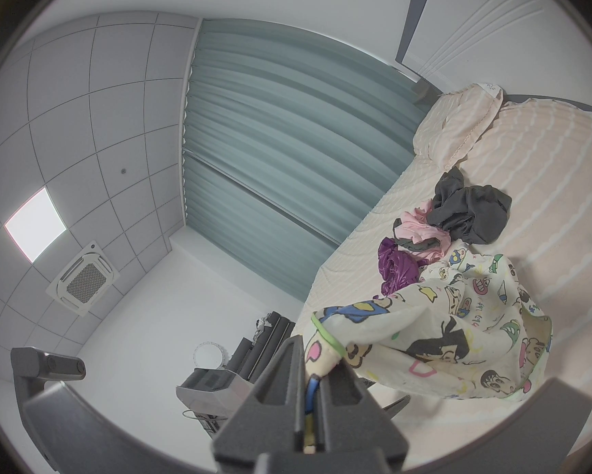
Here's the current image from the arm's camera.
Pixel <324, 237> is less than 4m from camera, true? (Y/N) Y
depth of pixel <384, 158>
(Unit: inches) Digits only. 52.6
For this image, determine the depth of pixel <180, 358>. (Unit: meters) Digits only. 2.172
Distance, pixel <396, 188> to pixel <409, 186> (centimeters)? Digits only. 22.5
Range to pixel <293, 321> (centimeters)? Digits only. 285.4
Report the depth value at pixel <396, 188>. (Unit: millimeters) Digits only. 1063
